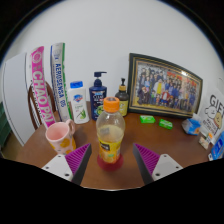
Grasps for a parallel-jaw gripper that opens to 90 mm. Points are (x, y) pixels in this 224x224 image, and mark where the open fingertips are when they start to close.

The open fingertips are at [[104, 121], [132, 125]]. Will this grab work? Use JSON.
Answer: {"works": false, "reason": "slips"}

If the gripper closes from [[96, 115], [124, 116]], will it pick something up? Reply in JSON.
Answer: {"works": true}

